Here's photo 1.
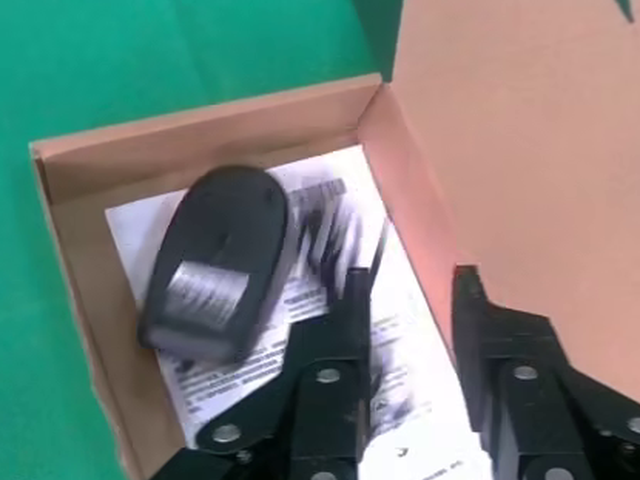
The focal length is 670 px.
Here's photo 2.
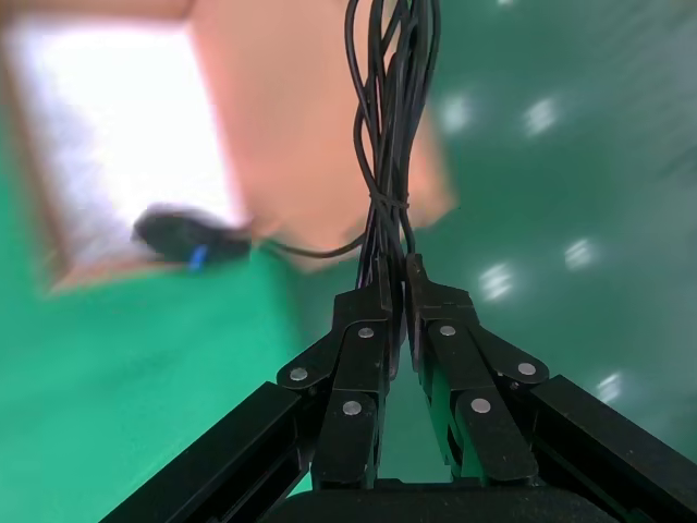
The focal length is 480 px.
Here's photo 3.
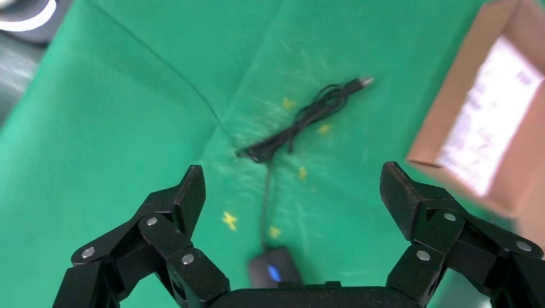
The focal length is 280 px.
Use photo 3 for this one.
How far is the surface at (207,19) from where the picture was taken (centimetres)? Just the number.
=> 27.0
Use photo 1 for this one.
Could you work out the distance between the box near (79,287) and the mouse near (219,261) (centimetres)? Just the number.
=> 7.2
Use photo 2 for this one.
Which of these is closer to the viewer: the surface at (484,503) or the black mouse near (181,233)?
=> surface at (484,503)
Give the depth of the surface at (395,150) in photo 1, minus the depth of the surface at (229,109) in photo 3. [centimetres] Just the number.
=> 7.7
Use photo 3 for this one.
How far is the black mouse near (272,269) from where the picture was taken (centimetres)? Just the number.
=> 33.5
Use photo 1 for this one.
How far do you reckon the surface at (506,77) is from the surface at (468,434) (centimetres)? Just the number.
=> 19.8
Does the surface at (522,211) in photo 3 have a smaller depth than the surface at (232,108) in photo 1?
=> nope
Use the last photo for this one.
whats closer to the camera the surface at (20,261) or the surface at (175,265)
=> surface at (175,265)
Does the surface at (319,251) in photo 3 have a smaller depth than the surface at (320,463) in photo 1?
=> nope
